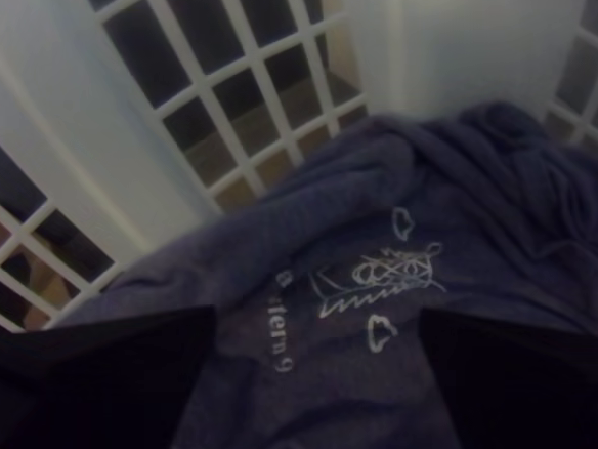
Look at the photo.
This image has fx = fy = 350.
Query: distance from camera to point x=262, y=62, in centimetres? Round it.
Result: The camera is 12 cm from point x=262, y=62.
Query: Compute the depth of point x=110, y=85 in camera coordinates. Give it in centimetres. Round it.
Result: Estimated at 9 cm.
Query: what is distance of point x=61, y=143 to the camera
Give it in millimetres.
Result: Estimated at 95 mm.
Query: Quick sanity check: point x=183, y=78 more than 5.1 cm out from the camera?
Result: yes
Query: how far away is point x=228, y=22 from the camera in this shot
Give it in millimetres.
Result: Approximately 103 mm.
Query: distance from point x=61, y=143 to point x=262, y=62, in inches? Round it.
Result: Straight line: 3 in.
